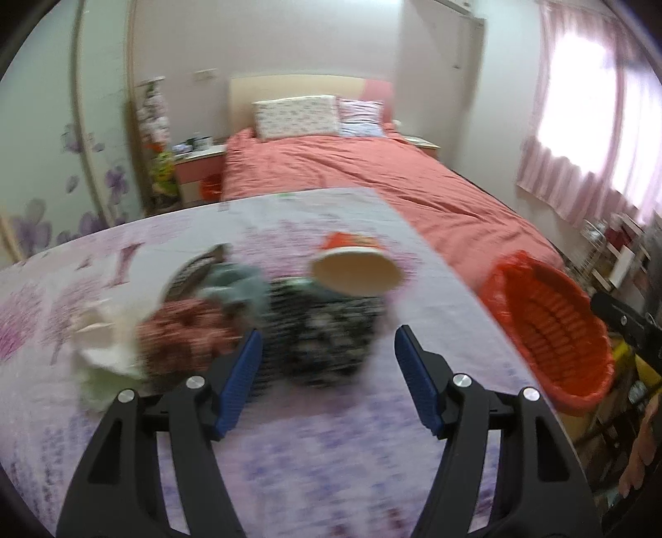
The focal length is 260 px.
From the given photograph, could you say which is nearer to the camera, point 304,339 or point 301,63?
point 304,339

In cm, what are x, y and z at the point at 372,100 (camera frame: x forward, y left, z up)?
(188.1, -37.0, 151.0)

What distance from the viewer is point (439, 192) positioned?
1.135m

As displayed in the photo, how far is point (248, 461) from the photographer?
0.131m

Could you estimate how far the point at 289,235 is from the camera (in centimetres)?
32.3

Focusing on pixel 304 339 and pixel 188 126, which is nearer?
pixel 304 339

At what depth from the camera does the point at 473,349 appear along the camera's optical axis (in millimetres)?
205

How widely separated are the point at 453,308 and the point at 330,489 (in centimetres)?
20.6

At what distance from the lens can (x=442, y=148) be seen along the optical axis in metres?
2.531

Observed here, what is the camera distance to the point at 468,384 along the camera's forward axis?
6.8 centimetres

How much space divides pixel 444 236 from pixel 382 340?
712 mm

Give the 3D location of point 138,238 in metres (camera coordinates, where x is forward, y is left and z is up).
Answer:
(0.304, 0.291, 0.048)

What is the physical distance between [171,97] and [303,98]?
3.572 ft

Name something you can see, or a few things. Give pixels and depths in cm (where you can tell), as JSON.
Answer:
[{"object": "red basket", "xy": [555, 331]}, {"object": "pink bed", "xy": [372, 182]}, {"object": "red paper cup", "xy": [355, 264], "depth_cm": 22.6}, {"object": "table", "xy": [331, 464], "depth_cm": 13.6}]

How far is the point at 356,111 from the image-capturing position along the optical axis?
1.831m

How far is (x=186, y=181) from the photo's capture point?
159.7cm

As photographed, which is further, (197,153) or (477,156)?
(477,156)

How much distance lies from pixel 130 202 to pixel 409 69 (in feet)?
8.912
